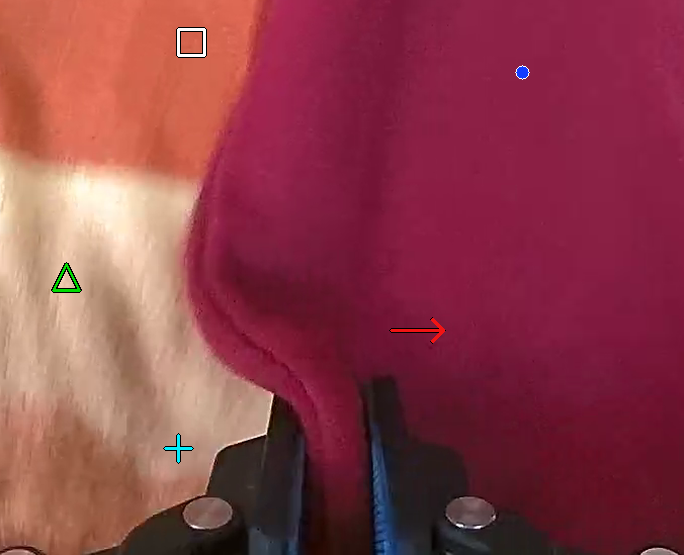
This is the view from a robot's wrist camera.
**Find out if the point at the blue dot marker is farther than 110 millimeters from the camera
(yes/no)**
Yes.

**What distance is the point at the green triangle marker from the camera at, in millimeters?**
138

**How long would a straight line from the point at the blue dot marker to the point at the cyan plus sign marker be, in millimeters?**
162

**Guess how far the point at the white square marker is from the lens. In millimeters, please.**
165

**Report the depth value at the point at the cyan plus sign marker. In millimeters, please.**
140

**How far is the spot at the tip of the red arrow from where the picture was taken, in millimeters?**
168

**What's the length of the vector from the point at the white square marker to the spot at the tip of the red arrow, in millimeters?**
108

